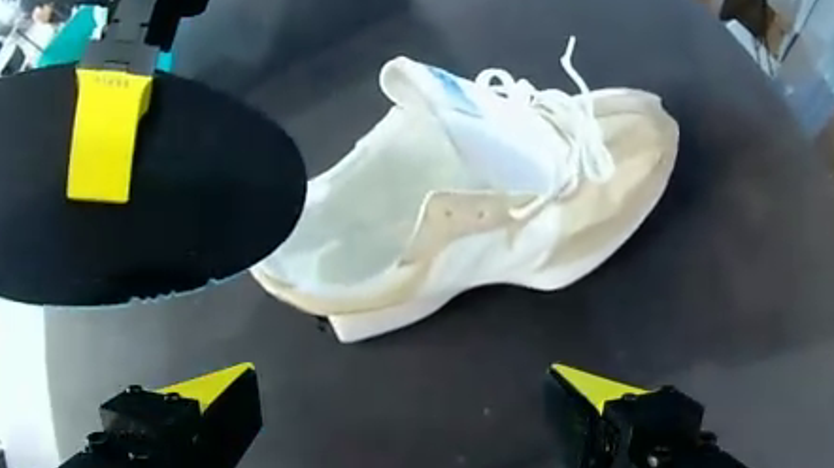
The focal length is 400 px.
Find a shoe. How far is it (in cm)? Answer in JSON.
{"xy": [436, 225], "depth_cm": 19.0}
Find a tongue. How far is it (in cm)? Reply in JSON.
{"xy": [508, 146], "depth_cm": 15.6}
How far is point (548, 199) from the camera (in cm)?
18.5
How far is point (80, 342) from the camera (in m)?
0.373
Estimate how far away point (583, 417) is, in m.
0.078
